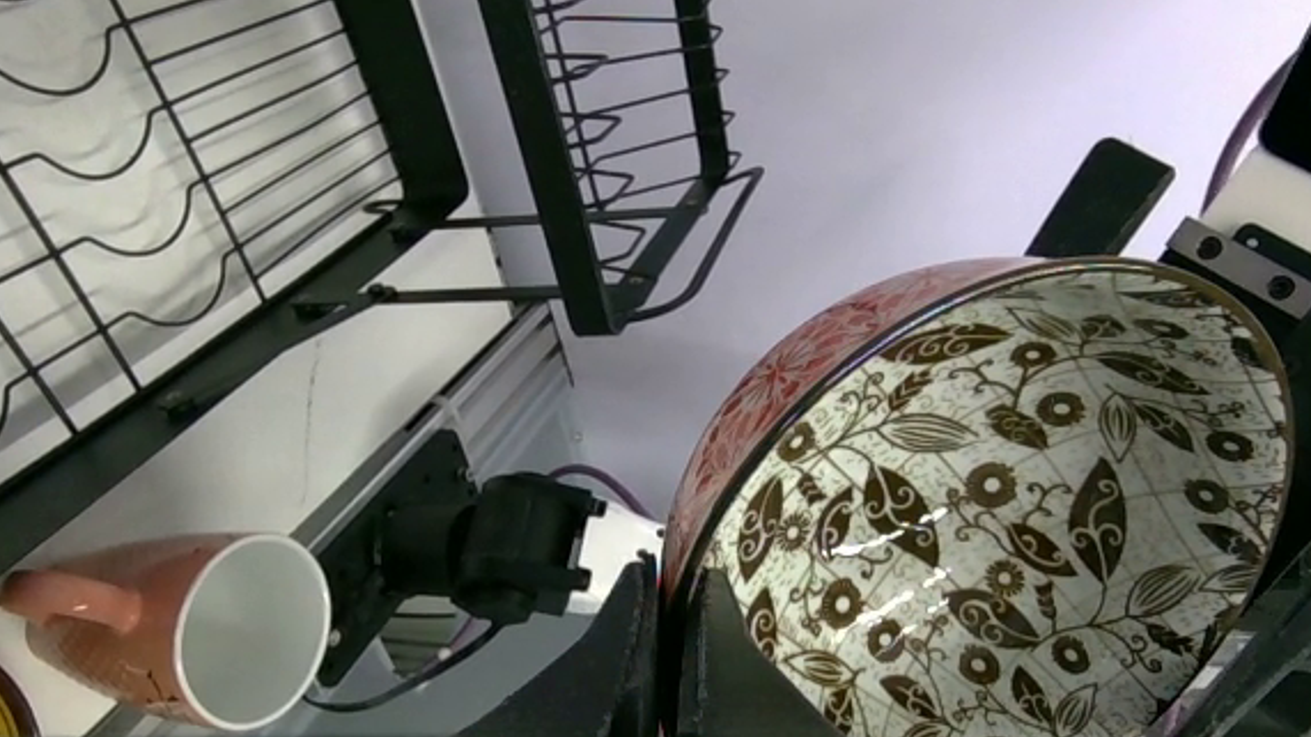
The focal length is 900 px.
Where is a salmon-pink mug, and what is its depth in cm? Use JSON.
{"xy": [203, 630], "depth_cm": 40.8}
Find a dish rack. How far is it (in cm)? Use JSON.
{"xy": [223, 141], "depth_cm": 45.0}
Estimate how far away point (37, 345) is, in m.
0.364
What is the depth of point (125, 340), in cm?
40.0
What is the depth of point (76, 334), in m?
0.379
